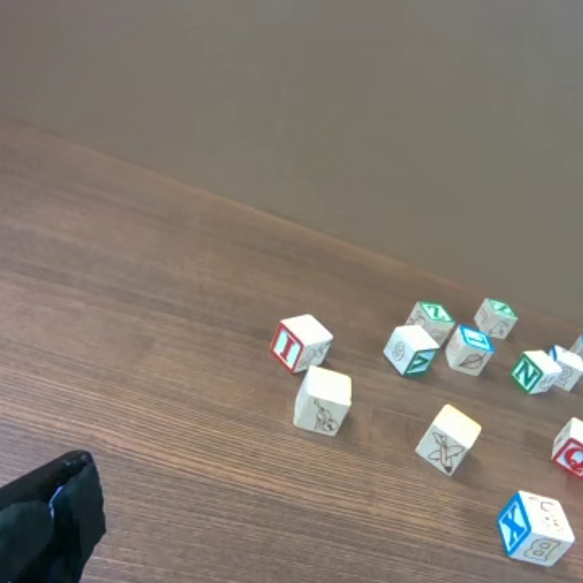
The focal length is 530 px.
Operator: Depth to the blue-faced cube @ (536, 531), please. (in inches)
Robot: 12.2 in
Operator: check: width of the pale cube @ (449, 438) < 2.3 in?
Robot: Yes
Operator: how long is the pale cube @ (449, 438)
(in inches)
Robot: 1.6 in
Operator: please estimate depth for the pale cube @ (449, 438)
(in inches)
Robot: 14.0 in
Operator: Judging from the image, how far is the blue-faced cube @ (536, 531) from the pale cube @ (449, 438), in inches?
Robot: 3.0 in
